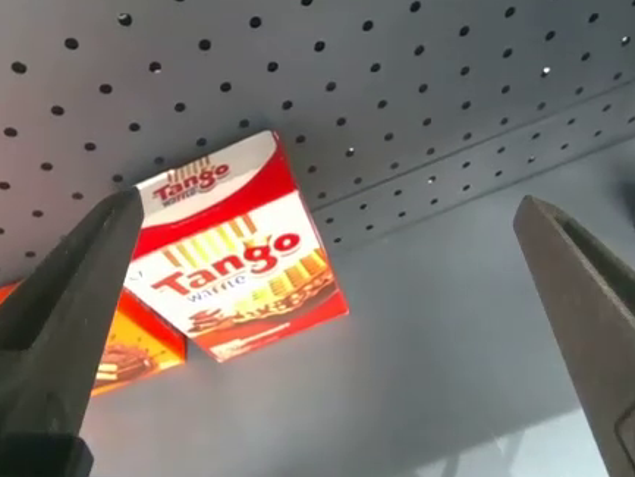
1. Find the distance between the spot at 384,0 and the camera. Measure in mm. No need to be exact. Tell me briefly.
Estimated at 224 mm.
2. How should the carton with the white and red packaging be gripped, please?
Gently, to avoid crushing it.
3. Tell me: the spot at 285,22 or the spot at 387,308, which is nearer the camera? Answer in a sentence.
I'd say the spot at 285,22.
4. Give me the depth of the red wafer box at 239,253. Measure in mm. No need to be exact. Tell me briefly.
Estimated at 240 mm.
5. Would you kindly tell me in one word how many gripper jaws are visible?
Two
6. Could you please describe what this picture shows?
A gripper's two dark jaws are open over a grey shelf with a perforated back panel, where a red and white Tango waffle box sits beside a partly hidden orange box.
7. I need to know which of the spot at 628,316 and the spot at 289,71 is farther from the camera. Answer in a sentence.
The spot at 289,71 lies farther out.
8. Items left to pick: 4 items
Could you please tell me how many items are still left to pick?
There are 4 items left to pick.
